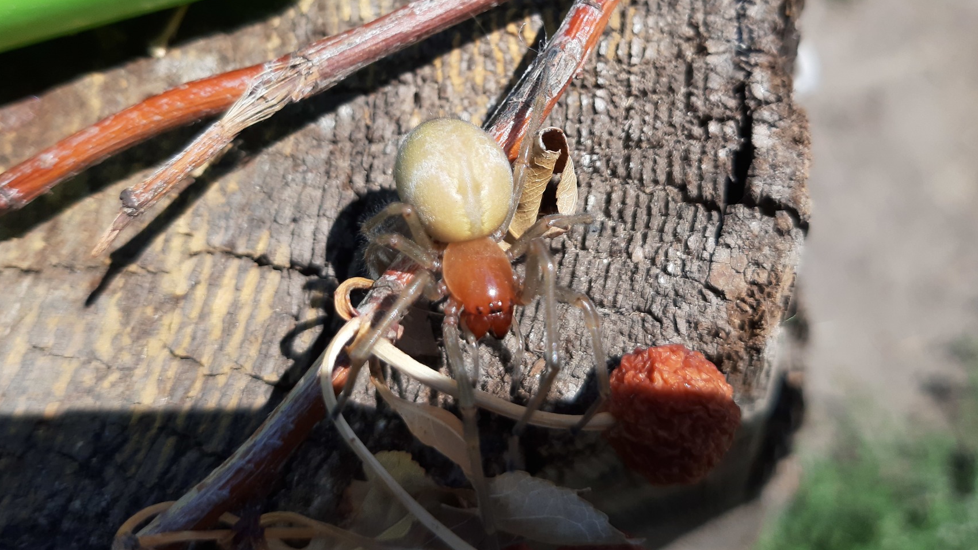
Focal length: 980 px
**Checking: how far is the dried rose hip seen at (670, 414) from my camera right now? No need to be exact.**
Maybe 58 mm.

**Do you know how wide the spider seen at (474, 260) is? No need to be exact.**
Looks like 15 mm.

